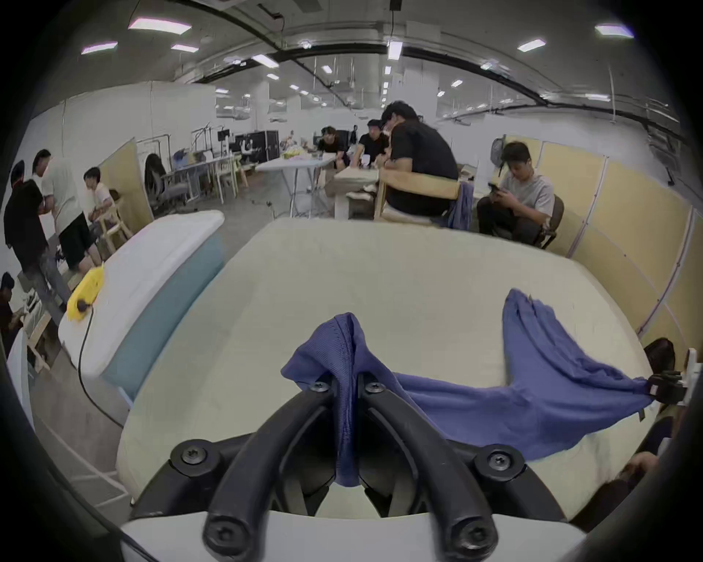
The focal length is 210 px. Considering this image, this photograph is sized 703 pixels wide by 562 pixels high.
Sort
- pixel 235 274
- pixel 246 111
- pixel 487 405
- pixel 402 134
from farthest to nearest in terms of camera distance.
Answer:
pixel 246 111 → pixel 402 134 → pixel 235 274 → pixel 487 405

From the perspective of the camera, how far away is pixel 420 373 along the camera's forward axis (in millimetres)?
373

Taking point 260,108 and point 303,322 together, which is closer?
point 303,322

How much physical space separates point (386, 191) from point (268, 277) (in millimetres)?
909

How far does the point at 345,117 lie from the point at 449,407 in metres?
7.641

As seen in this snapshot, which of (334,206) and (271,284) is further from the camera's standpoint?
(334,206)

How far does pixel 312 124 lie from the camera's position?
5.596m

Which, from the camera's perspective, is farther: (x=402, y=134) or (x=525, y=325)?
(x=402, y=134)

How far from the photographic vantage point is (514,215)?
1.111 metres

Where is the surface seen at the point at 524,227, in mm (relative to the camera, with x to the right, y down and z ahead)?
(1142, -366, 1039)

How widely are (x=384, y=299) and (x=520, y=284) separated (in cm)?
54.7

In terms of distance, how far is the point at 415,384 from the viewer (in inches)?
12.45

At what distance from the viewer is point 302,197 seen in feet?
5.293

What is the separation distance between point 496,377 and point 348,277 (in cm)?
46.2

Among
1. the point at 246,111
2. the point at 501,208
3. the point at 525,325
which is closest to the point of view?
the point at 525,325

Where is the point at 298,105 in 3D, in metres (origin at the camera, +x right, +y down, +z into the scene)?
(-1.779, -5.857, 5.145)

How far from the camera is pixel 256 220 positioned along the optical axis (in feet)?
7.206

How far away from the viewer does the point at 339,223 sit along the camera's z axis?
2.953 feet

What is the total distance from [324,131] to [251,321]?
3195 millimetres

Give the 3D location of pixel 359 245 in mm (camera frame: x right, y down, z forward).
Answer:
(27, -134, 749)

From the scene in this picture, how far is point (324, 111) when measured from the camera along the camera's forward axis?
17.483 feet

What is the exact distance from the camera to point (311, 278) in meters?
0.585

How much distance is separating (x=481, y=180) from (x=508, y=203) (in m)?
2.547
